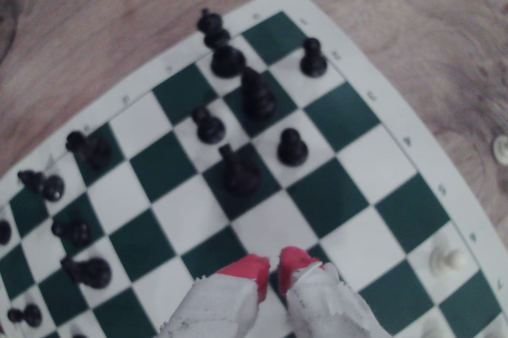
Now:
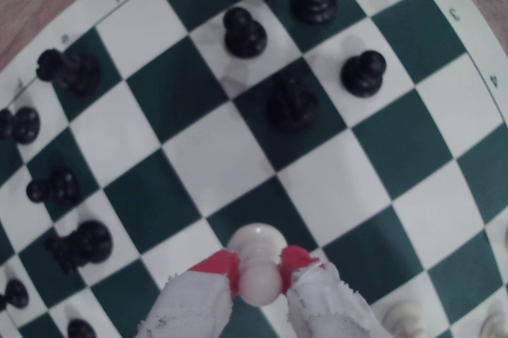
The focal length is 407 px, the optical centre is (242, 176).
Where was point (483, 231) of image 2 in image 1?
[405, 260]
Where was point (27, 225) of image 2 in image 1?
[47, 262]
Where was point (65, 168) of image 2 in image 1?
[81, 220]
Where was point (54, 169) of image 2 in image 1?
[73, 220]
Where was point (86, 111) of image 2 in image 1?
[100, 180]
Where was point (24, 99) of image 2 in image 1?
[54, 169]
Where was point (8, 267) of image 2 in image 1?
[28, 295]
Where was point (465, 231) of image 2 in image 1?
[388, 260]
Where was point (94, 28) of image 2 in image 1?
[108, 122]
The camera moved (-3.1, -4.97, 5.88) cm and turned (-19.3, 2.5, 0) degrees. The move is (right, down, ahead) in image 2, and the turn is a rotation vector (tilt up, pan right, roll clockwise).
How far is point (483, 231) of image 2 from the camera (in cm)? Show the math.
Match in image 1: (405, 260)
Lens distortion: too large to triangulate
Estimated depth ≈ 15.6 cm
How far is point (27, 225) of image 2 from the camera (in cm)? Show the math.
Match in image 1: (47, 262)
Lens distortion: too large to triangulate
Estimated depth ≈ 18.7 cm
